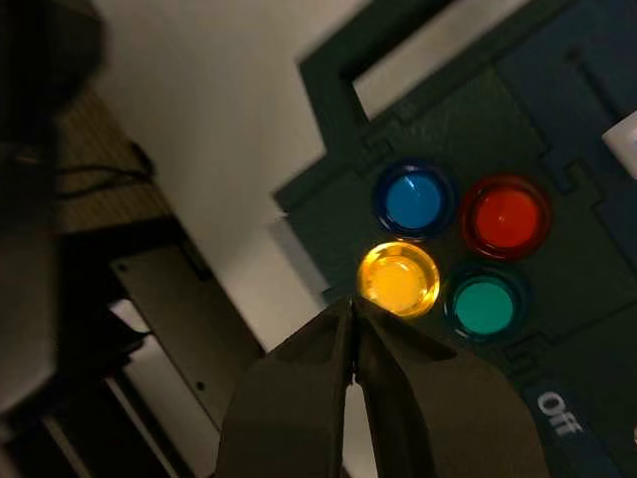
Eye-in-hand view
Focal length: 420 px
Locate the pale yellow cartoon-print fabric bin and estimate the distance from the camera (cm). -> I can't find the pale yellow cartoon-print fabric bin in this picture.
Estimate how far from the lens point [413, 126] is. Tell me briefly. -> I'd say 16.7 cm.
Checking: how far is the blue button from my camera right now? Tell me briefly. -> 16.4 cm.
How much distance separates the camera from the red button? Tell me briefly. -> Somewhere near 15.1 cm.
